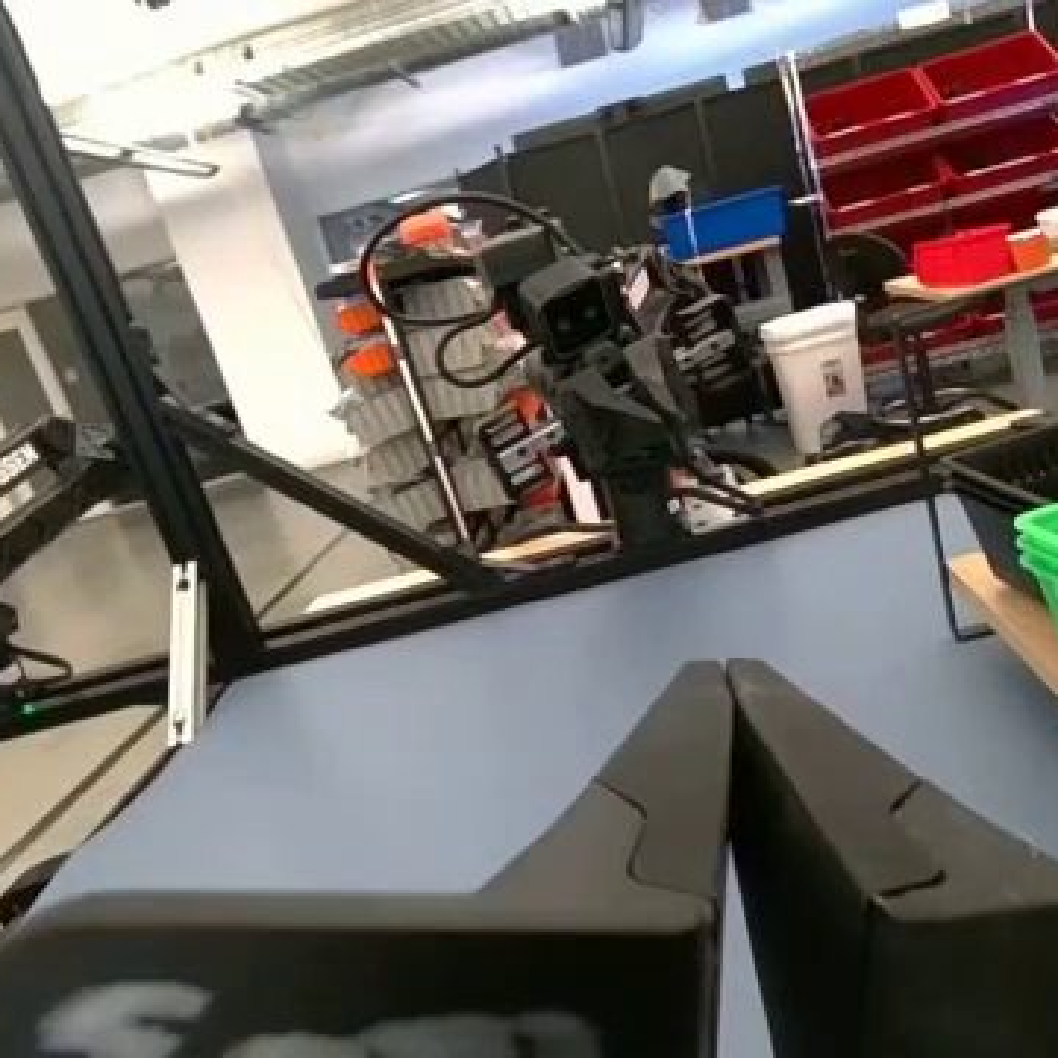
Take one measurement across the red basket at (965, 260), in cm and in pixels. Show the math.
True span ~ 24.9 cm
Edges: (914, 267), (1007, 251)
Apparent span = sqrt((1007 - 914)**2 + (267 - 251)**2) = 94 px
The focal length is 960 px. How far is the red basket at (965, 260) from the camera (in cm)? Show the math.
Depth = focal length * true span / apparent span = 960 * 24.9 / 94 = 254.3 cm
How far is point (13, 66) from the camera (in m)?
0.680
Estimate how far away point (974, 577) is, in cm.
50.5
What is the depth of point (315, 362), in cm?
414.9
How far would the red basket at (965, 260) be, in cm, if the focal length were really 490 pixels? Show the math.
Depth = focal length * true span / apparent span = 490 * 24.9 / 94 = 129.8 cm
